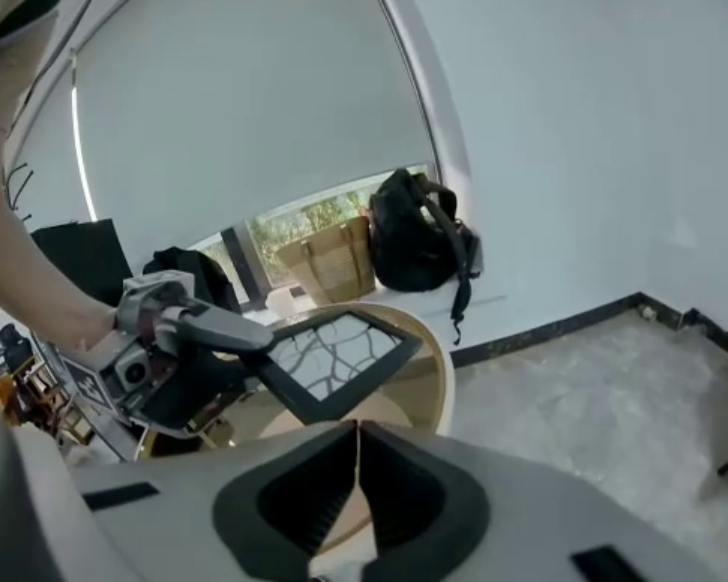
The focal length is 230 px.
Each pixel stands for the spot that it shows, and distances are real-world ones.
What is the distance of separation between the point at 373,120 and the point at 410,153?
17.8cm

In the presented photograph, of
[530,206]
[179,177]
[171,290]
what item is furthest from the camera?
[179,177]

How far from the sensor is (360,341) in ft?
0.78

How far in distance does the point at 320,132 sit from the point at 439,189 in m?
0.47

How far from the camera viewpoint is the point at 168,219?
800mm

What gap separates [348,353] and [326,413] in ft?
0.24

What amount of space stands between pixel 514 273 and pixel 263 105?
42.13 inches

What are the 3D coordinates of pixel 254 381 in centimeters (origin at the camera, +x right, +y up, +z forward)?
(-10.2, -8.3, 18.8)

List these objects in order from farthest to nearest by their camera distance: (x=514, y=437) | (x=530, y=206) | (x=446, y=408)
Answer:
(x=530, y=206)
(x=514, y=437)
(x=446, y=408)

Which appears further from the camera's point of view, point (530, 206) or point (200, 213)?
point (200, 213)

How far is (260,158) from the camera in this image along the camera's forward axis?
74.1 cm

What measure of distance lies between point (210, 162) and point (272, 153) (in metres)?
0.26

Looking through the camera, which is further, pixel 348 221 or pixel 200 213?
pixel 200 213

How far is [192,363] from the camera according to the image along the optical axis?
171 millimetres

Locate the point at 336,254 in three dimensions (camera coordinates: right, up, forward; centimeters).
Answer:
(-8.7, 11.9, 72.5)

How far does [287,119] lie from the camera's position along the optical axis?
69.7 centimetres

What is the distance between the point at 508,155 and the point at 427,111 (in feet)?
1.13

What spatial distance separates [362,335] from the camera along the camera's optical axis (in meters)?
0.25

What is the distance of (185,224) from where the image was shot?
81.1cm

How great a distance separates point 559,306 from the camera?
28.93 inches

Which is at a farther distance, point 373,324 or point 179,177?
point 179,177

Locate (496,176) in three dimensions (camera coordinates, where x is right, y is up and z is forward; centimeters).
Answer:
(38.5, 34.2, 58.0)

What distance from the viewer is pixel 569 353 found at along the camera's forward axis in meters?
0.70
